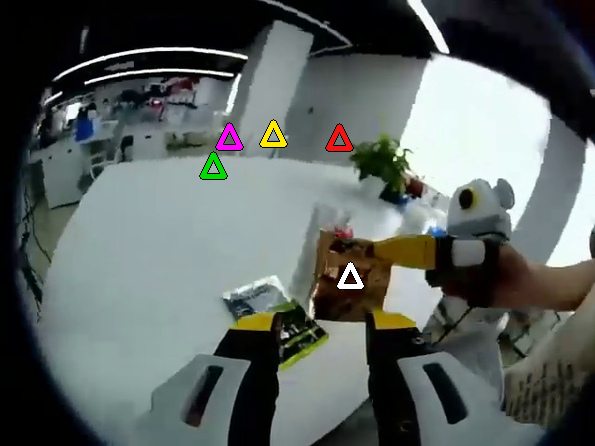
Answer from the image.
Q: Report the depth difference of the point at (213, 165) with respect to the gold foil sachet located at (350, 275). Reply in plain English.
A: Behind the gold foil sachet located at (350, 275), at a greater camera distance, sits the point at (213, 165), by 0.68 metres.
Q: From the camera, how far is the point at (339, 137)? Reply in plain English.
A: In camera coordinates, the point at (339, 137) has a depth of 2.74 metres.
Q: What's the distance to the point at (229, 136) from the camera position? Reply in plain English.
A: Relative to the camera, the point at (229, 136) sits at a depth of 2.46 metres.
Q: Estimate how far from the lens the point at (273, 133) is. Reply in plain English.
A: The distance between the lens and the point at (273, 133) is 2.63 metres.
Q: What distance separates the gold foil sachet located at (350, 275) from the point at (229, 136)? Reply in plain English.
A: From the gold foil sachet located at (350, 275) to the point at (229, 136) it is 3.01 metres.
